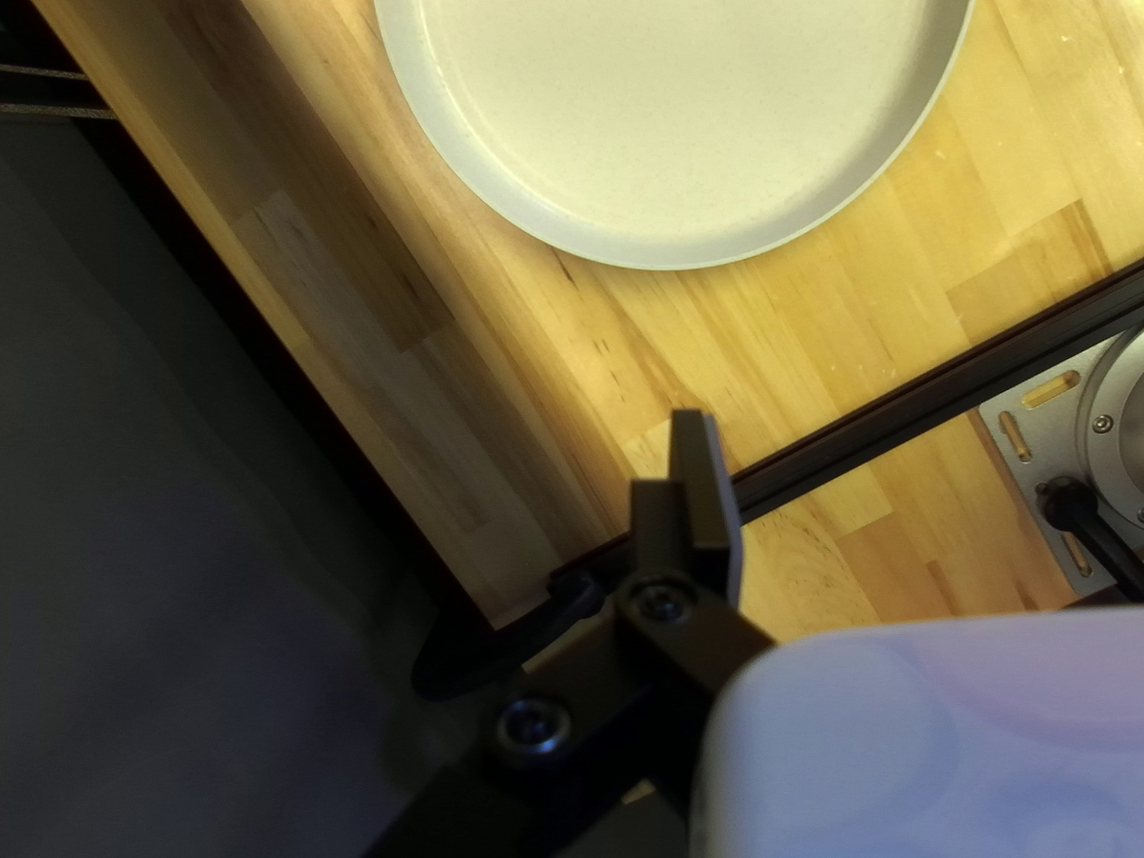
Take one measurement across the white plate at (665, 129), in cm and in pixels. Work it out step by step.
Physical size ≈ 21.3 cm
Edge pixels: (427, 134), (911, 134)
Size in the image = 911 - 427 = 484 px
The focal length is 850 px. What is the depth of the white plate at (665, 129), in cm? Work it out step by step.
Depth = focal length · physical size / size in the image = 850 · 21.3 / 484 = 37.4 cm
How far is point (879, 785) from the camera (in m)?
0.066
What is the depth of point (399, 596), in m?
0.510
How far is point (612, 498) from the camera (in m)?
0.450
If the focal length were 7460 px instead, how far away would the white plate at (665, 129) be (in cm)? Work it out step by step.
Depth = focal length · physical size / size in the image = 7460 · 21.3 / 484 = 328.3 cm
